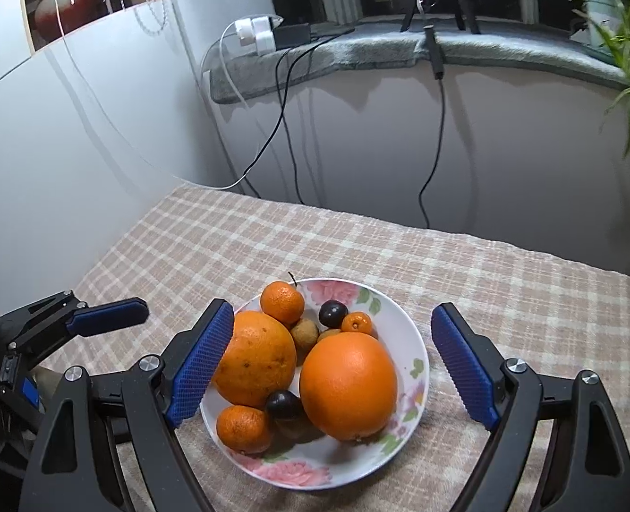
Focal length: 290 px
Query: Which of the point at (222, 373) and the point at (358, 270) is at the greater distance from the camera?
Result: The point at (358, 270).
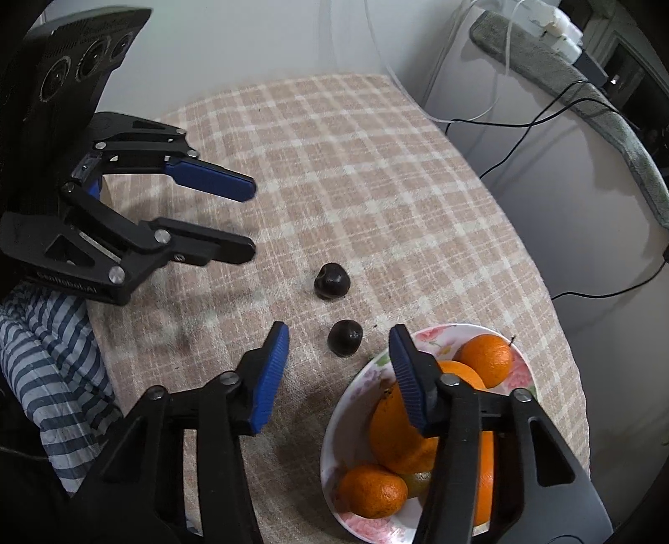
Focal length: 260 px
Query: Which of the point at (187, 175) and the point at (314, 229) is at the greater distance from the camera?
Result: The point at (314, 229).
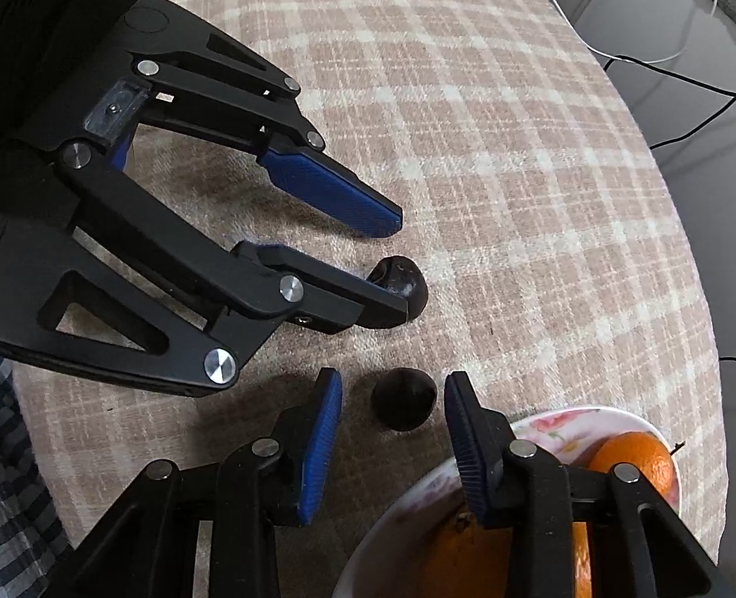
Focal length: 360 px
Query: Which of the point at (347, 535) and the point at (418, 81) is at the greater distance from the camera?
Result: The point at (418, 81).
